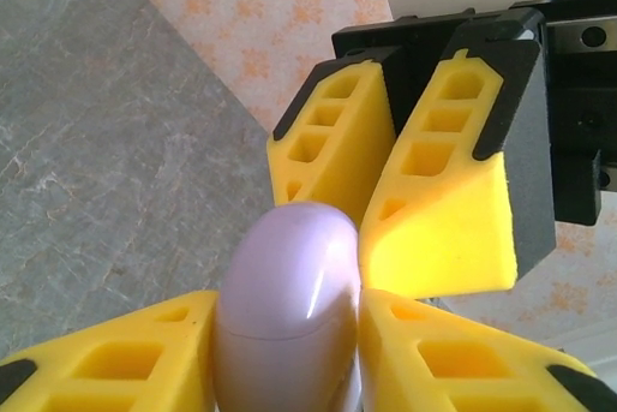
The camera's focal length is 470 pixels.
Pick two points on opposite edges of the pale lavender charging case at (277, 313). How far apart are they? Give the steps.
True span ≈ 2.5 cm
Opposite edges: (216, 313), (355, 313)
Apparent span = 355 − 216 = 139 px
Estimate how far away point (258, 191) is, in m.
0.614
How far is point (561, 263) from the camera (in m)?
0.672
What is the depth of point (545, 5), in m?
0.138
